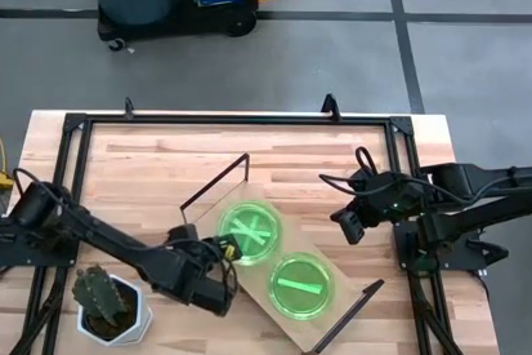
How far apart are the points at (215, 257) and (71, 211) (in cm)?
32.1
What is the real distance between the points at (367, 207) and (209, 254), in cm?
32.9
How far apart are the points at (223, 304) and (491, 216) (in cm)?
56.9
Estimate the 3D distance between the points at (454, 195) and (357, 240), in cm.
17.7
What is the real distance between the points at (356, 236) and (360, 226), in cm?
2.3
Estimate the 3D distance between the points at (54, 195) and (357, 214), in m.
0.54
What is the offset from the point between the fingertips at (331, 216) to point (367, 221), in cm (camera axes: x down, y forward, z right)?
0.4, -7.4, 5.2
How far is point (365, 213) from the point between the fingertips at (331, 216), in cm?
9.8
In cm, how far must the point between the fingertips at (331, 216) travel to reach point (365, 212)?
9.9
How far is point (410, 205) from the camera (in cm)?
69.3
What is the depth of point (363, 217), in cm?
78.3
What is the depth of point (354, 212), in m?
0.76
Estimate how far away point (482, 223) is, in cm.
84.1
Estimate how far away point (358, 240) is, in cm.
74.8
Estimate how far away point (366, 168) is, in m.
0.79
